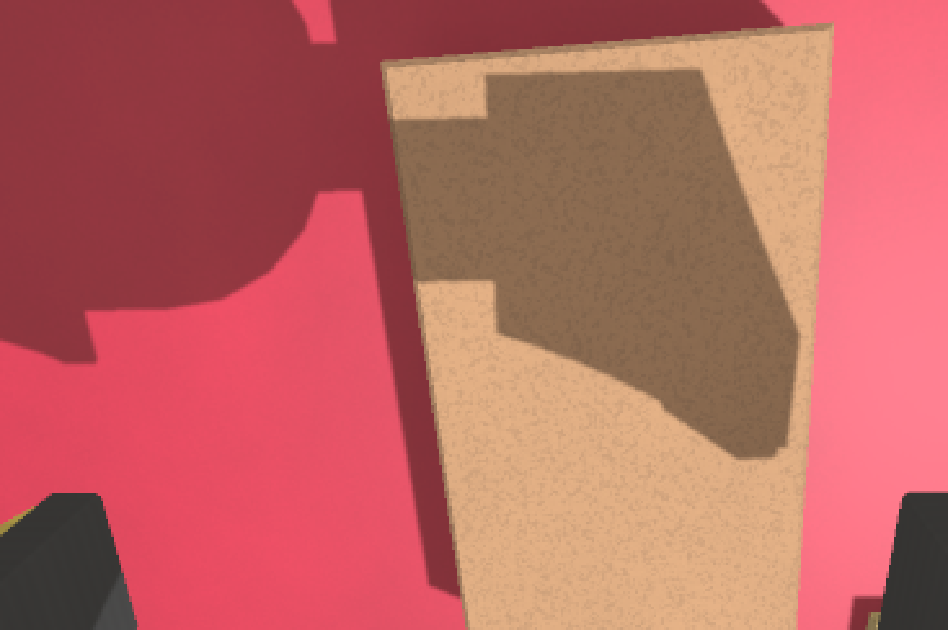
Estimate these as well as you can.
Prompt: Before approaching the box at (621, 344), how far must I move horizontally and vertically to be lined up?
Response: 0.6 in to the right / 0.7 in up

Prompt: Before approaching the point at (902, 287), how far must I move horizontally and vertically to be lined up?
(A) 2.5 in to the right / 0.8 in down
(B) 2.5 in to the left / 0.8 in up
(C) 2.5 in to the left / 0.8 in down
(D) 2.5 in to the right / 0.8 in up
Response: D

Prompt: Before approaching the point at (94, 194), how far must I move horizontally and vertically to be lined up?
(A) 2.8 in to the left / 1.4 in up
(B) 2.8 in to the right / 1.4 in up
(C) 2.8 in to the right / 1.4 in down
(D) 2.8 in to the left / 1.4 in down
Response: A

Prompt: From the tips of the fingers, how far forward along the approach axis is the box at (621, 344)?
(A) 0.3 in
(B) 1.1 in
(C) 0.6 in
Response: B

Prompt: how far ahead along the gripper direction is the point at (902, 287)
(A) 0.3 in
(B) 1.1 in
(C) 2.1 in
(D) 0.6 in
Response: C

